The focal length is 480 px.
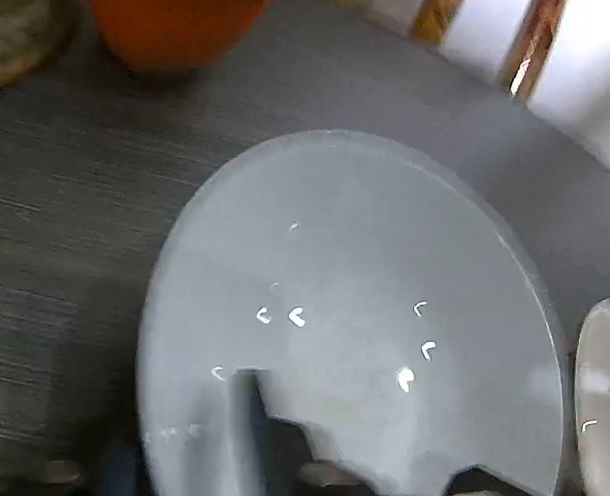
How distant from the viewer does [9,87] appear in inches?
6.17

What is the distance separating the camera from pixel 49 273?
137 mm

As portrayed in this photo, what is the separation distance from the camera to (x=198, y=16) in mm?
146

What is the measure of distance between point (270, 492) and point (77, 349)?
0.284 feet

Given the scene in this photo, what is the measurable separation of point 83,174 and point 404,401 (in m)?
0.144

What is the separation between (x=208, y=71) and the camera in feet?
0.693

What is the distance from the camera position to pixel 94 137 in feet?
0.548

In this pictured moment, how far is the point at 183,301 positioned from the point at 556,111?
689 mm

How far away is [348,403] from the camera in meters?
0.157

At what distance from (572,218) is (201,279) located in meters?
0.337

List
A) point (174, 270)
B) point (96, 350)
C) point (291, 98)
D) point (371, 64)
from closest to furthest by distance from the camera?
point (174, 270) → point (96, 350) → point (291, 98) → point (371, 64)

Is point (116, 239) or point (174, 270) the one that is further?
point (116, 239)

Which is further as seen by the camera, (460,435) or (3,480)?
(460,435)

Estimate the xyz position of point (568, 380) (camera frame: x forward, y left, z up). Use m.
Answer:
(0.253, -0.167, -0.078)

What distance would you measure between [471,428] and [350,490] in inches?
4.10

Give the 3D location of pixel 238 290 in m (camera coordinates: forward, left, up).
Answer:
(0.125, 0.018, -0.011)

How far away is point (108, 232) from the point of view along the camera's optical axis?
15.4 centimetres

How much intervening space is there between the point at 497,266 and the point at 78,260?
0.480 ft

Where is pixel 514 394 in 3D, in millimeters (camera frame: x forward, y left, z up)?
(158, -80, -52)

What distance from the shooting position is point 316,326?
154 mm

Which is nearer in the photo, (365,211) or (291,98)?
(365,211)

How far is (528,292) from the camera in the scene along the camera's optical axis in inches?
6.36

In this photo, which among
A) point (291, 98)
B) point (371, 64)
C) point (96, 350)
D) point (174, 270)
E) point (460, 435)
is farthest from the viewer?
point (371, 64)
